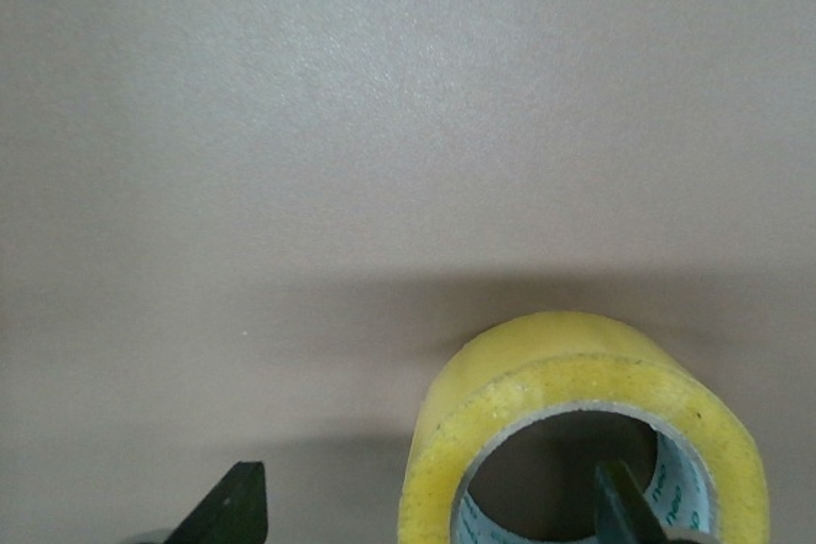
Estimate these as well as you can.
Question: Please tell me the depth of the tape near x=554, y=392 as seen from the camera.
(A) 8.0 centimetres
(B) 2.6 centimetres
(C) 4.5 centimetres
(D) 14.2 centimetres
Answer: (D)

Question: Please say whether the tape lies to the right of the robot's hand.
(A) No
(B) Yes
Answer: (B)

Question: Which way in the onboard image, up or down, gets the tool pointing at the tape?
(A) down
(B) up
Answer: (B)

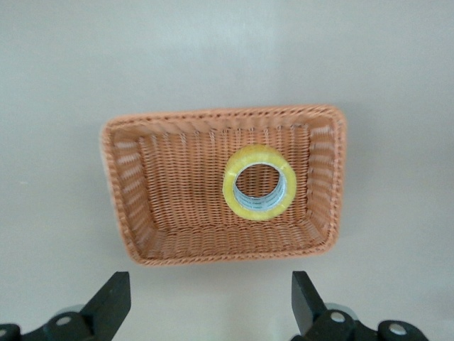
Question: Please tell me the depth of the tape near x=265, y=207 as seen from the camera.
(A) 84.3 centimetres
(B) 11.4 centimetres
(C) 22.2 centimetres
(D) 43.2 centimetres
Answer: (D)

Question: Please say whether the tape lies to the right of the robot's hand.
(A) Yes
(B) No
Answer: (A)

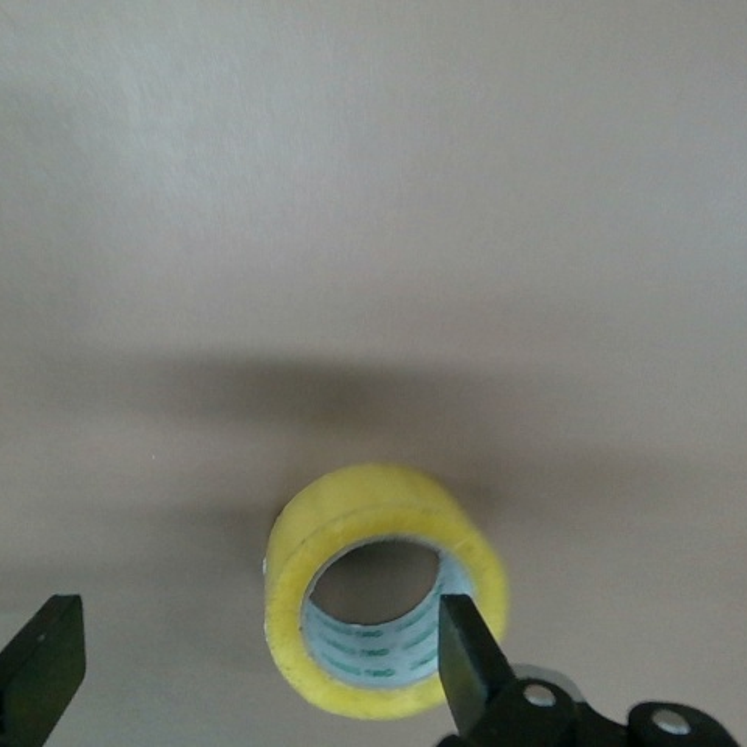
Question: Please tell me the depth of the tape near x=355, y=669 as seen from the camera.
(A) 16.6 centimetres
(B) 28.0 centimetres
(C) 9.8 centimetres
(D) 5.8 centimetres
Answer: (B)

Question: Please say whether the tape lies to the right of the robot's hand.
(A) Yes
(B) No
Answer: (A)

